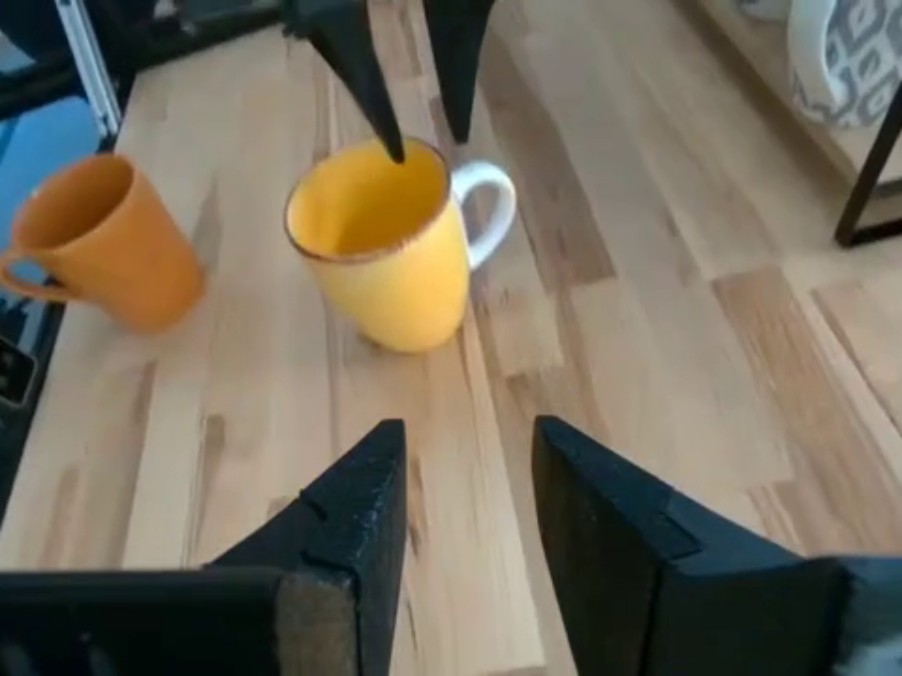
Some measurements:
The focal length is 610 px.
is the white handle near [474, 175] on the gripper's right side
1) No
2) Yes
2
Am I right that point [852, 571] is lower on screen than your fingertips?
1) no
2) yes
2
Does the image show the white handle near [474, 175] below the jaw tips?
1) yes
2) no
2
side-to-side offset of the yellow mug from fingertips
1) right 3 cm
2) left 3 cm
2
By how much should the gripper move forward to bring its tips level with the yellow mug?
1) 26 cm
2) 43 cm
1
